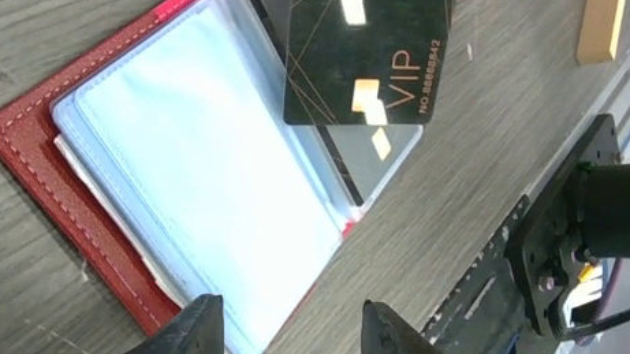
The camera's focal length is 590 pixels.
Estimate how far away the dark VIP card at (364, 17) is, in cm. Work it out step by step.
Physical size ~ 5.0 cm
Endpoints: (290, 11), (448, 24)
Size in the image = sqrt((448 - 290)**2 + (24 - 11)**2) = 159 px
Depth = focal length * physical size / size in the image = 590 * 5.0 / 159 = 18.6 cm
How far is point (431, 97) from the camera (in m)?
0.197
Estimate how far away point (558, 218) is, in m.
0.370
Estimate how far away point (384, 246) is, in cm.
25.2
